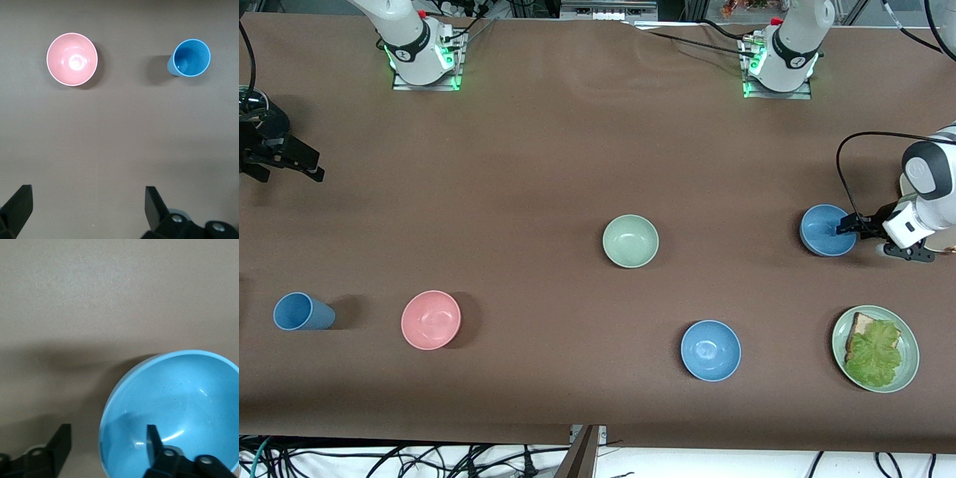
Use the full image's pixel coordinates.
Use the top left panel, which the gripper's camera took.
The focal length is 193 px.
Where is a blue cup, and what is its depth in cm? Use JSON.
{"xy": [190, 58], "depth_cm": 50.3}
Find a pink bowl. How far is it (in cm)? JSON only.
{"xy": [71, 58], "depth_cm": 54.0}
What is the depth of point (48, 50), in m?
0.500
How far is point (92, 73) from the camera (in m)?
0.501
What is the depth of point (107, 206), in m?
0.599
